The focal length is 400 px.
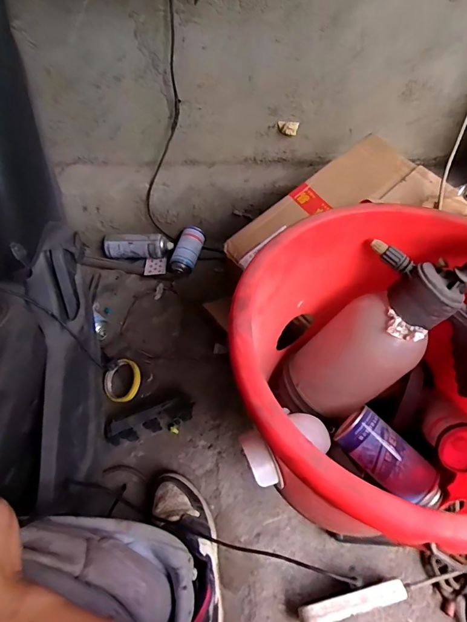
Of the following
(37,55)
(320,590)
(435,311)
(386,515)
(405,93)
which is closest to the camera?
(386,515)

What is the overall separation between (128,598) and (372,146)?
858mm

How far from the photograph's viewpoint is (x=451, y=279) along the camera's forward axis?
483 mm

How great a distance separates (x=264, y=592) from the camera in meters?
0.691

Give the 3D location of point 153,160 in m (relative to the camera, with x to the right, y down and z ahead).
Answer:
(-0.213, -0.404, 1.062)

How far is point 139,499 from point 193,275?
0.576 metres

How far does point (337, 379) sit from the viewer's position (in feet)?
1.860

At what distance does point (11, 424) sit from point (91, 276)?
1.860 ft

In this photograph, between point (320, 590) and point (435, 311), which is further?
point (320, 590)

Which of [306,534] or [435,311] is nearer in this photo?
[435,311]

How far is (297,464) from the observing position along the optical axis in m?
0.315

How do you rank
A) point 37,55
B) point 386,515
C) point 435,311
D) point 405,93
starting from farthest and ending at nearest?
1. point 405,93
2. point 37,55
3. point 435,311
4. point 386,515

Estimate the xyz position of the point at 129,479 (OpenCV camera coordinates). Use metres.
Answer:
(-0.211, 0.343, 0.809)

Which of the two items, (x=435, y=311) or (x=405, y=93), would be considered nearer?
(x=435, y=311)

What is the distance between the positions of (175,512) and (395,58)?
40.55 inches

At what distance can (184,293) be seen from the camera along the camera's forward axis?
3.584 ft

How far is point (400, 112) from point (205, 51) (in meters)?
0.464

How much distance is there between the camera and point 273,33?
2.587 ft

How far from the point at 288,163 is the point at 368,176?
29.1 cm

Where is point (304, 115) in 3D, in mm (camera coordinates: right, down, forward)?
(168, -463, 937)

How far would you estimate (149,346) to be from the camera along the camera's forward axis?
3.351 feet

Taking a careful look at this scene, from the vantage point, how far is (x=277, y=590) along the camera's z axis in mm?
691

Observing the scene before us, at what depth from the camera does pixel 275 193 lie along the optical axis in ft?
3.377
